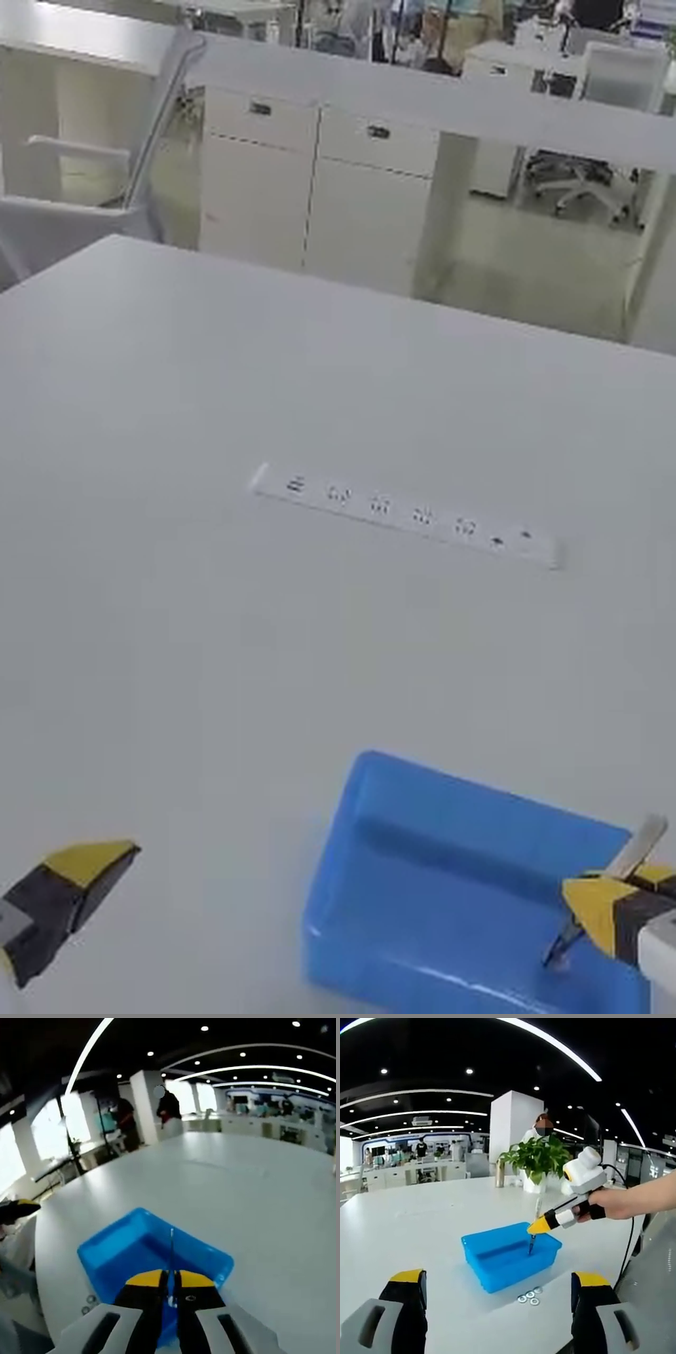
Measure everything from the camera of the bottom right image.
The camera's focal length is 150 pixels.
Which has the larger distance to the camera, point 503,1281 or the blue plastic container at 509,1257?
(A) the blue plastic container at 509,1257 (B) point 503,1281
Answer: (A) the blue plastic container at 509,1257
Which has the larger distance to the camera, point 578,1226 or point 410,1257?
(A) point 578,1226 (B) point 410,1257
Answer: (A) point 578,1226
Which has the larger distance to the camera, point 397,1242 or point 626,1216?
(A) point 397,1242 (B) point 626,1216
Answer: (A) point 397,1242
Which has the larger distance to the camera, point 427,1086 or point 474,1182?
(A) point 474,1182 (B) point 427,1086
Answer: (B) point 427,1086
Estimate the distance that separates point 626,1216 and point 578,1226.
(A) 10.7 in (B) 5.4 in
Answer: (A) 10.7 in
